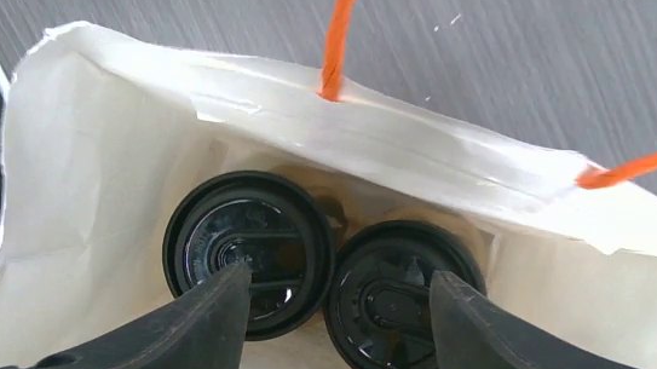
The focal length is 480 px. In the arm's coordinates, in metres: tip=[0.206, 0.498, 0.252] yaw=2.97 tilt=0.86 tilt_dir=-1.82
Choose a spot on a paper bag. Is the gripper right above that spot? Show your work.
Paper bag: pixel (120, 122)
Going straight down, the gripper lands at: (325, 257)
Gap right in the picture ≈ -0.065 m
Gap up in the picture ≈ 0.047 m
Picture right, in the arm's axes = (cos(yaw), sin(yaw)) = (cos(2.97), sin(2.97)) = (-0.985, 0.171)
Picture up, in the arm's axes = (-sin(yaw), cos(yaw)) = (-0.171, -0.985)
Move = gap right × picture right + gap up × picture up = -0.065 × (-0.985, 0.171) + 0.047 × (-0.171, -0.985) = (0.056, -0.057) m
Target = tip + move = (0.206, 0.498) + (0.056, -0.057) = (0.262, 0.441) m
Distance to move = √(0.056² + (-0.057)²) = 0.080 m
Lined up (within 0.02 m)? 0.080 ≥ 0.02, so no
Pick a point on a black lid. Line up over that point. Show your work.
Black lid: pixel (252, 218)
Going straight down, the gripper lands at: (325, 257)
Gap right in the picture ≈ -0.036 m
Gap up in the picture ≈ 0.019 m
Picture right, in the arm's axes = (cos(yaw), sin(yaw)) = (cos(2.97), sin(2.97)) = (-0.985, 0.171)
Picture up, in the arm's axes = (-sin(yaw), cos(yaw)) = (-0.171, -0.985)
Move = gap right × picture right + gap up × picture up = -0.036 × (-0.985, 0.171) + 0.019 × (-0.171, -0.985) = (0.032, -0.025) m
Target = tip + move = (0.206, 0.498) + (0.032, -0.025) = (0.238, 0.473) m
Distance to move = √(0.032² + (-0.025)²) = 0.041 m
Lined up before the move (within 0.02 m)? 0.041 ≥ 0.02, so no
